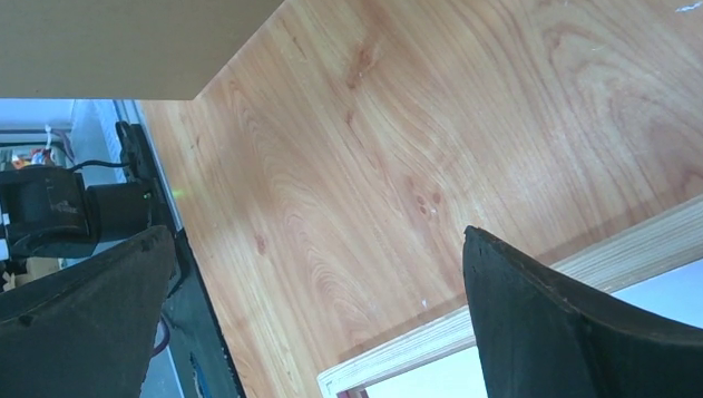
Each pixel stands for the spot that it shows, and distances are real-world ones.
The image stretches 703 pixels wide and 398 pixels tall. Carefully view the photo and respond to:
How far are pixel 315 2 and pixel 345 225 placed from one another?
0.472 feet

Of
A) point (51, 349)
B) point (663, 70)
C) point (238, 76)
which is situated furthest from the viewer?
point (238, 76)

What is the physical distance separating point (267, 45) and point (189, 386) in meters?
0.363

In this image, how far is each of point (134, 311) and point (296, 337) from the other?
249 millimetres

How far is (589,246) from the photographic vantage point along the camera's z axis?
0.179 meters

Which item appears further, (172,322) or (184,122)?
(172,322)

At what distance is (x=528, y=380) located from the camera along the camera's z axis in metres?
0.098

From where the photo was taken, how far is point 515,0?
0.679 ft

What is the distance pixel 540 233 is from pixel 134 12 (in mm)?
263

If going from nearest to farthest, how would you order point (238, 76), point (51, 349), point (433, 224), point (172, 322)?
point (51, 349) < point (433, 224) < point (238, 76) < point (172, 322)

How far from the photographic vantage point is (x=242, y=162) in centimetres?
38.6

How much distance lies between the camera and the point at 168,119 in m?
0.486

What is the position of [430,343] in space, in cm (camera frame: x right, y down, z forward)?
(3.9, 7.1, 23.9)

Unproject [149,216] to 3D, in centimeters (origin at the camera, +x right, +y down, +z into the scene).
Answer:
(-21.6, 1.9, 50.3)

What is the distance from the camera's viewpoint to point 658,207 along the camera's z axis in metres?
0.178

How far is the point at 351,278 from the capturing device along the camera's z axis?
1.000 feet

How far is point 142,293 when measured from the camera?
0.124 m

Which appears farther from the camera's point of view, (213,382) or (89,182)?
(89,182)

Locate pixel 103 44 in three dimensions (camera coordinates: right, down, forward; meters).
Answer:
(-0.164, -0.102, 0.304)

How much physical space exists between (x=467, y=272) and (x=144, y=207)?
439 millimetres

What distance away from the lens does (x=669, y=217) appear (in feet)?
0.521

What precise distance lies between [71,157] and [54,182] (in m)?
0.390

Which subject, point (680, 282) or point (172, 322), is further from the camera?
point (172, 322)
